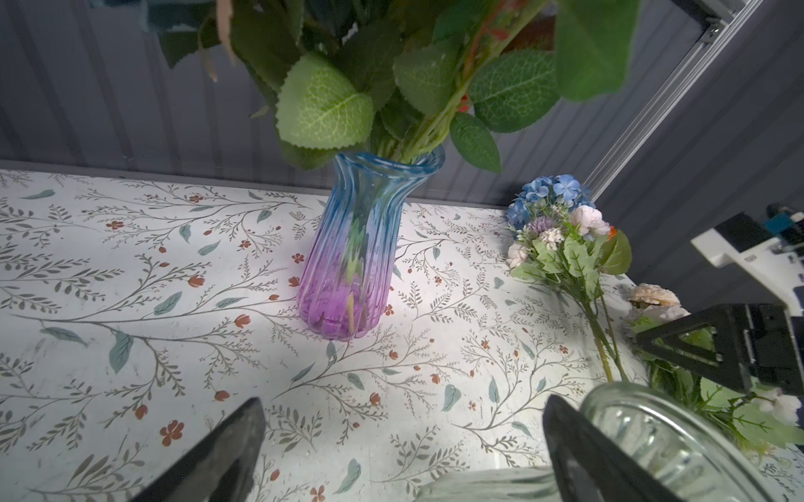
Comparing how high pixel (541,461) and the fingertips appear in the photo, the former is lower.
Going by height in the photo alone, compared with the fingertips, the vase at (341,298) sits higher.
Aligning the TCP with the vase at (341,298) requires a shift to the left.
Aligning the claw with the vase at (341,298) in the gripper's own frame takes 0.06 meters left and 0.08 meters down.
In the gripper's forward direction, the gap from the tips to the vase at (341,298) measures 0.17 meters.
